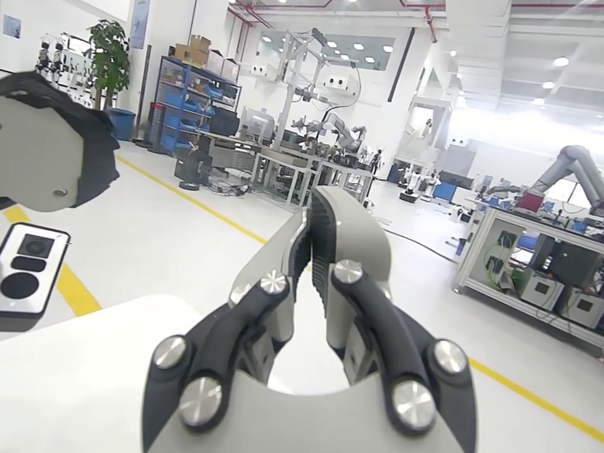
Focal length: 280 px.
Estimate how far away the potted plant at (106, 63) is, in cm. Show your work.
True span ≈ 57.2 cm
Edge pixels: (91, 64), (128, 62)
Apparent span = sqrt((128 - 91)^2 + (64 - 62)^2) = 37 px
Depth = focal length * true span / apparent span = 280 * 57.2 / 37 = 432.9 cm
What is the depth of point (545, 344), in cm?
232.8
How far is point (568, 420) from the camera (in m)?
1.57
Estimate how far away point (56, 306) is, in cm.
133.1
